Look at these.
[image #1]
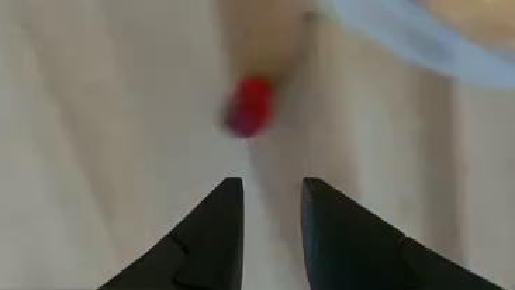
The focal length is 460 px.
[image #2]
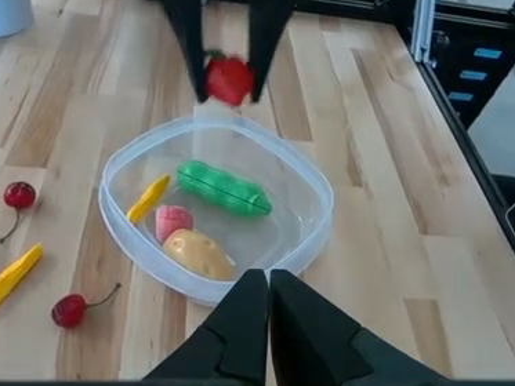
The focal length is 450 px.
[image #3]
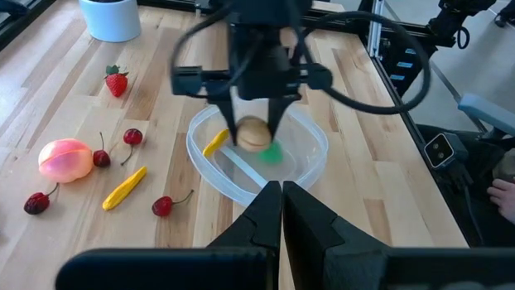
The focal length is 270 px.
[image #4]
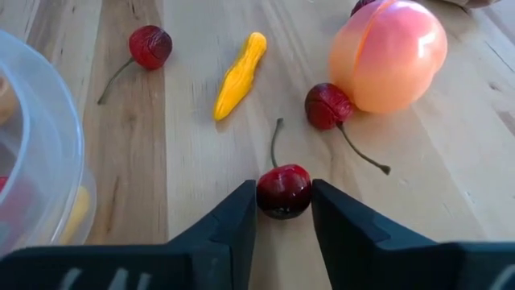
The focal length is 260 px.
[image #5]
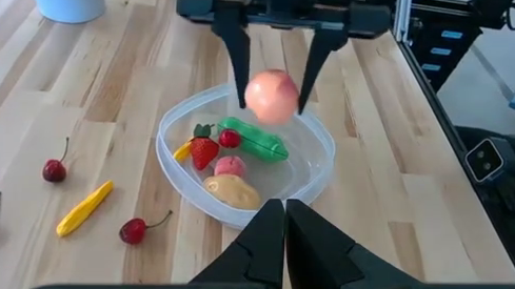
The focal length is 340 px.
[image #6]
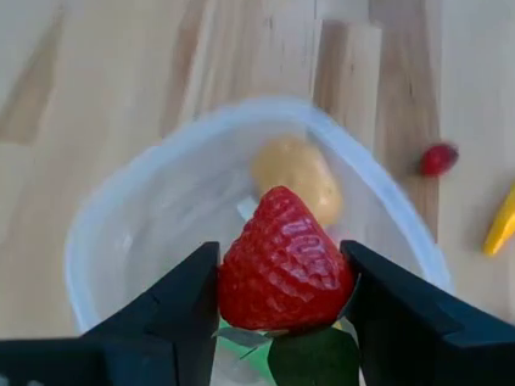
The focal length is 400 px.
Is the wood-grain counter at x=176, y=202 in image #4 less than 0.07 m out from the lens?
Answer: no
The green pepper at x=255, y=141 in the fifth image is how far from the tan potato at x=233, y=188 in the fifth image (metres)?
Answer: 0.076 m
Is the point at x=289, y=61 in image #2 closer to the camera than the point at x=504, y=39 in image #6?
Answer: no
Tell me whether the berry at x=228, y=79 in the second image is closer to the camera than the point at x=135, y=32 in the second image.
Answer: yes
